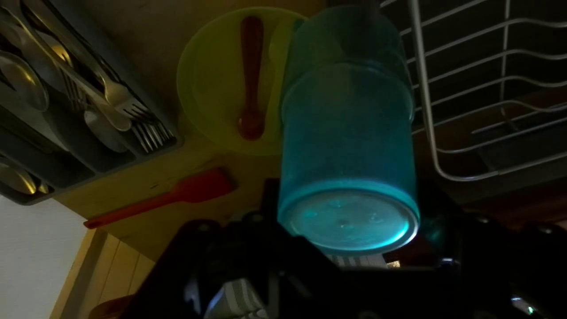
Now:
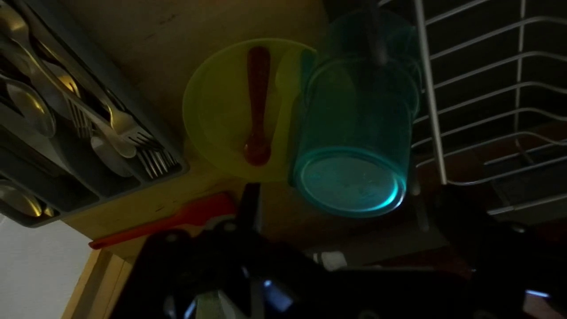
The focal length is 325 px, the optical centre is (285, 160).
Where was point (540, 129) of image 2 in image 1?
[525, 97]
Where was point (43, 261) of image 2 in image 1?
[35, 249]
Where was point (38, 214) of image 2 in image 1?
[32, 192]
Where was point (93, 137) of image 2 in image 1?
[86, 111]
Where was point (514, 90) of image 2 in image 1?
[500, 58]
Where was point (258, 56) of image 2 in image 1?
[252, 26]
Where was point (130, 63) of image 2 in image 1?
[123, 34]
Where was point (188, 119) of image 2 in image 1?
[183, 91]
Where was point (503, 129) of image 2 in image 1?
[490, 97]
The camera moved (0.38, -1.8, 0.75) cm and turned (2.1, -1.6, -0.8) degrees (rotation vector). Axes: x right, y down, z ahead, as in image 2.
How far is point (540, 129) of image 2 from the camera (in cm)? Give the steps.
In image 1: (525, 97)
Lens distortion: small
Without the rotation = (525, 97) rotated by (-2.1, 1.6, 0.8) degrees = (539, 112)
Disparity in y = 112 − 129 = -17 px
Pixels from centre = 112 − 160 = -48 px
Depth = (focal length × move down − pixels from centre × move ahead) / disparity = (325 × (-1.8) − (-48) × 0.75) / (-17) = (-585 − (-36)) / (-17) = -549 / (-17) = 32.3 cm
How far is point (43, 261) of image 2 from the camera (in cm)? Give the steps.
In image 1: (35, 249)
Lens distortion: small
Without the rotation = (35, 249) rotated by (-2.1, 1.6, 0.8) degrees = (45, 257)
Disparity in y = 257 − 261 = -4 px, too small to triangulate
Depth by eye ≈ 156.6 cm
